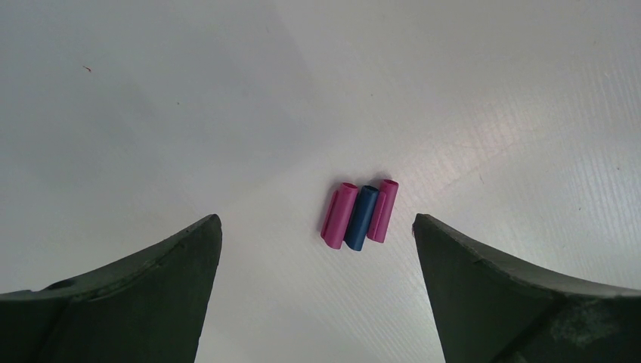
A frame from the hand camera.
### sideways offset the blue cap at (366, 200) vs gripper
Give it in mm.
29mm right, roughly.

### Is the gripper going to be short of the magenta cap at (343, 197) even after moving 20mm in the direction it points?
yes

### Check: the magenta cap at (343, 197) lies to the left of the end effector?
no

